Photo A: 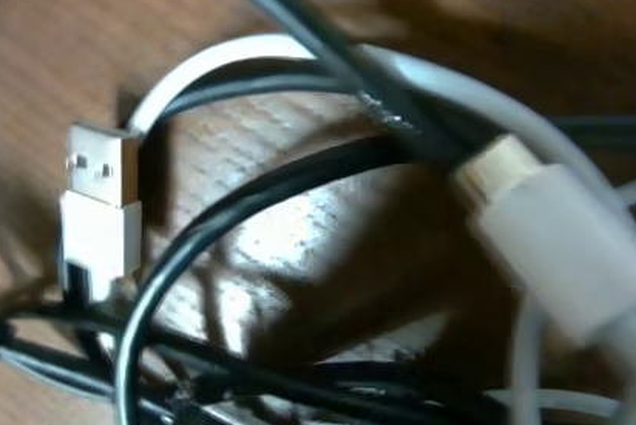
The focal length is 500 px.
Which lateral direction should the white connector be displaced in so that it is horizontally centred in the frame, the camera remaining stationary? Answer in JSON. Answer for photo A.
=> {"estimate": "right"}
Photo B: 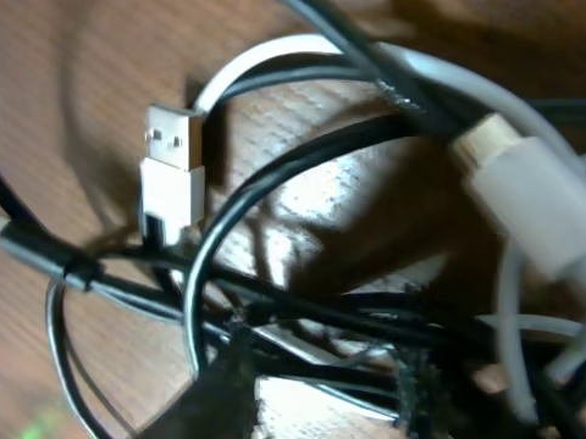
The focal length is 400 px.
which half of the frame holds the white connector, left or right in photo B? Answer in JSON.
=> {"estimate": "left"}
